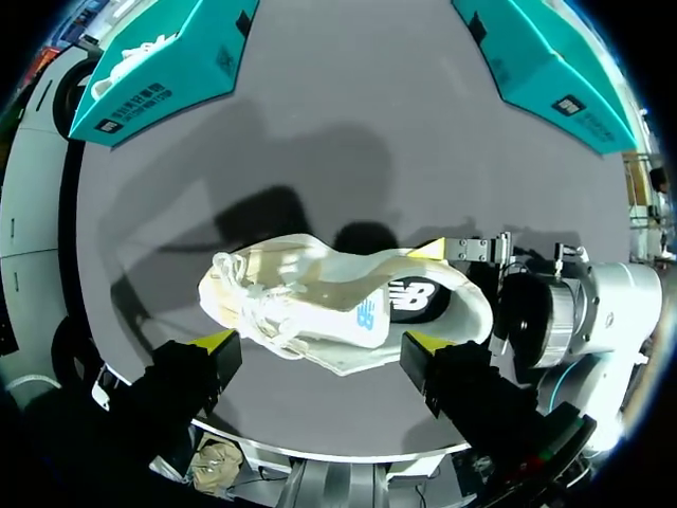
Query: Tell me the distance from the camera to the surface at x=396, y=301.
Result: It's 206 mm away.
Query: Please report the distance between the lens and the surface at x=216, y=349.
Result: Maybe 74 mm.
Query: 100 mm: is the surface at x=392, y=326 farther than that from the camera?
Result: Yes
